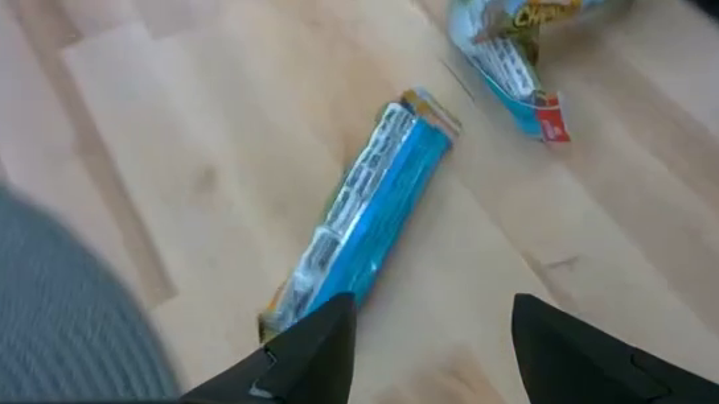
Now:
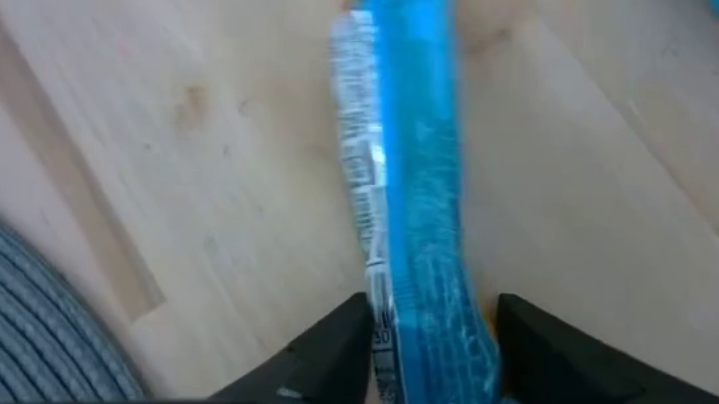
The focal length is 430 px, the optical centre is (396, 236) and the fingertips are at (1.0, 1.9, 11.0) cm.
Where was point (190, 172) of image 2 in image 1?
[202, 218]
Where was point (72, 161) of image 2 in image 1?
[128, 210]
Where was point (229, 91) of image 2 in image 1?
[231, 171]
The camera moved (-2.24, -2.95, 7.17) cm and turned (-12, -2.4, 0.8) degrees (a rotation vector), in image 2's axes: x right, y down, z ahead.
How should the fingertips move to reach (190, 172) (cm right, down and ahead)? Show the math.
Match in image 1: (202, 218)
Lens distortion: small
With the camera's turn undone = (202, 218) rotated by (12, 2.4, -0.8) degrees = (217, 129)
Shift in y = 129 - 172 = -43 px
Pixels from centre = 129 - 236 = -107 px
Depth = (focal length * move down - pixels from centre * move ahead) / shift = (430 * (-2.95) - (-107) * 7.17) / (-43) = (-1268.5 - (-767.19)) / (-43) = -501.31 / (-43) = 11.7 cm
Right of the camera = (x - centre x) * depth / focal length = (190 - 396) * 11.7 / 430 = -5.6 cm
Down from the camera = (y - centre y) * depth / focal length = (172 - 236) * 11.7 / 430 = -1.7 cm
Offset = (right, down, depth) - fingertips = (-5.6, -1.7, 11.7) - (1.0, 1.9, 11.0) = (-6.6, -3.6, 0.7) cm
Would closing now pinch that exact spot? no
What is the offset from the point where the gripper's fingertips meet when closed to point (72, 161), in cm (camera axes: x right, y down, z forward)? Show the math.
Match in image 1: (128, 210)
Lens distortion: small
With the camera's turn undone = (128, 210) rotated by (12, 2.4, -0.8) degrees = (143, 123)
Shift in x = 143 - 72 = 71 px
Pixels from centre = 143 - 396 = -253 px
Depth = (focal length * move right - pixels from centre * move ahead) / shift = (430 * (-2.24) - (-253) * 7.17) / 71 = (-963.2 - (-1814.01)) / 71 = 850.81 / 71 = 12.0 cm
Right of the camera = (x - centre x) * depth / focal length = (72 - 396) * 12.0 / 430 = -9.0 cm
Down from the camera = (y - centre y) * depth / focal length = (161 - 236) * 12.0 / 430 = -2.1 cm
Offset = (right, down, depth) - fingertips = (-9.0, -2.1, 12.0) - (1.0, 1.9, 11.0) = (-10.0, -4.0, 1.0) cm
Would closing now pinch that exact spot? no
